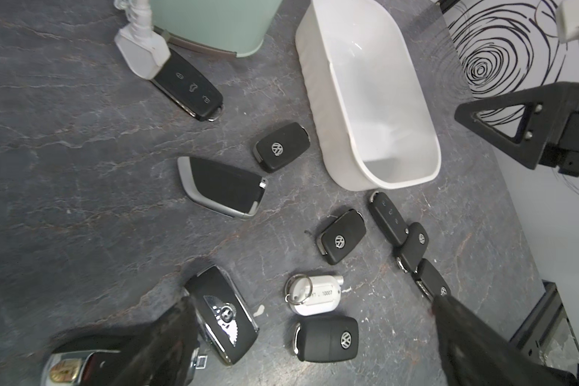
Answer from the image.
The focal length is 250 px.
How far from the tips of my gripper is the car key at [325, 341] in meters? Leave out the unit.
0.161
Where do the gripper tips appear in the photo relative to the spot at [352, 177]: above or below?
below
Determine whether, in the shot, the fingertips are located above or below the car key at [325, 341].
above
